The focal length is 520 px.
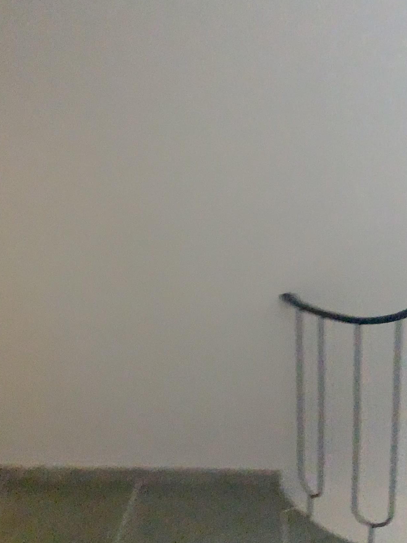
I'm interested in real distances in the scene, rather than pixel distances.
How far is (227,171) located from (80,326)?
38.6 inches

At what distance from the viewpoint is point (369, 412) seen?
236 cm

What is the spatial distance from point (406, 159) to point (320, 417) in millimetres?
1180

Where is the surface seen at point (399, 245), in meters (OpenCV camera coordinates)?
(0.82, -0.11, 2.20)

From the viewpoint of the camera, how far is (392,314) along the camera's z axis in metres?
2.26

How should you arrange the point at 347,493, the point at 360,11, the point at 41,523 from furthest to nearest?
the point at 347,493, the point at 41,523, the point at 360,11

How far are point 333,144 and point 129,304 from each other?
1118 millimetres

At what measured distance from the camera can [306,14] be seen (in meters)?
2.07

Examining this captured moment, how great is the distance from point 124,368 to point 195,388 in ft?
1.14

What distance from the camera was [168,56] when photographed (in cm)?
215

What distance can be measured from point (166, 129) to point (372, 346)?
129cm

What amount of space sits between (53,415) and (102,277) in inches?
29.4

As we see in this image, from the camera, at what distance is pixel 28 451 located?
8.52ft

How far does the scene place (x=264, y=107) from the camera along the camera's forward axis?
216cm

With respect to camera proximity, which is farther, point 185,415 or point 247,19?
point 185,415

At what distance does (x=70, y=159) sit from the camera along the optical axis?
228cm

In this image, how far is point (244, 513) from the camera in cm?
223

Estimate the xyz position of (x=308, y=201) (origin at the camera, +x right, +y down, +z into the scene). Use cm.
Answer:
(44, -29, 221)

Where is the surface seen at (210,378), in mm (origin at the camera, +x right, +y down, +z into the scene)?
(32, 492, 2407)

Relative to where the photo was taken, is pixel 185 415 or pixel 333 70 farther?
pixel 185 415

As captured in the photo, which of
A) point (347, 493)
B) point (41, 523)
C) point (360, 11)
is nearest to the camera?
point (360, 11)

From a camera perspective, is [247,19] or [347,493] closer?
[247,19]

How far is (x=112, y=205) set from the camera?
2.30 metres
